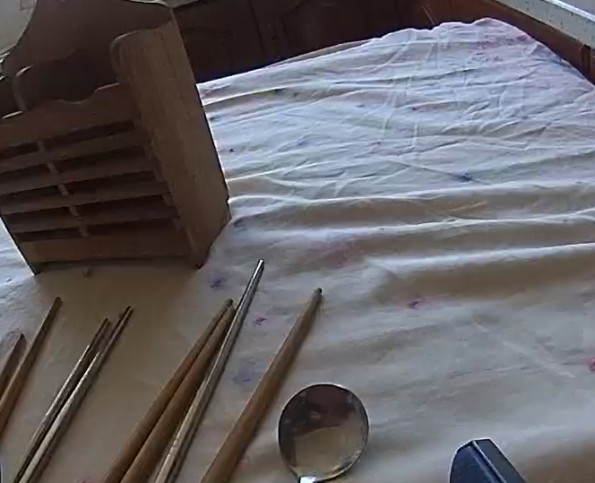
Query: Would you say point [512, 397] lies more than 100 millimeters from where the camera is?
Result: yes
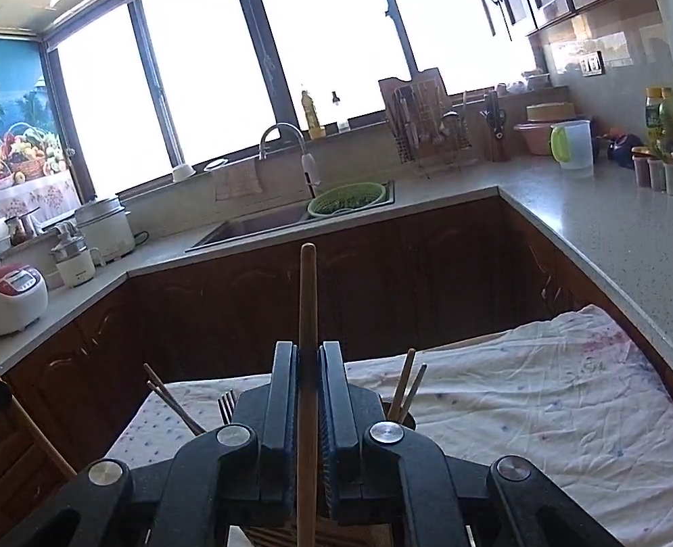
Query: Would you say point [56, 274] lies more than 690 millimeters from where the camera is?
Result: yes
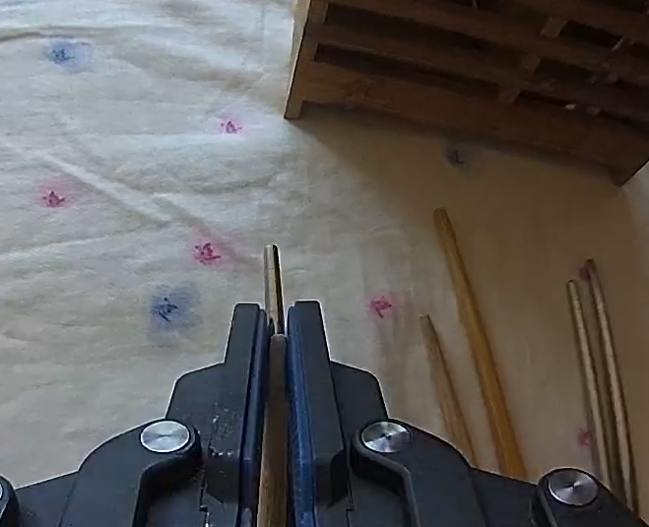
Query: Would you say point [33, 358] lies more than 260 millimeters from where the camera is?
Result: no
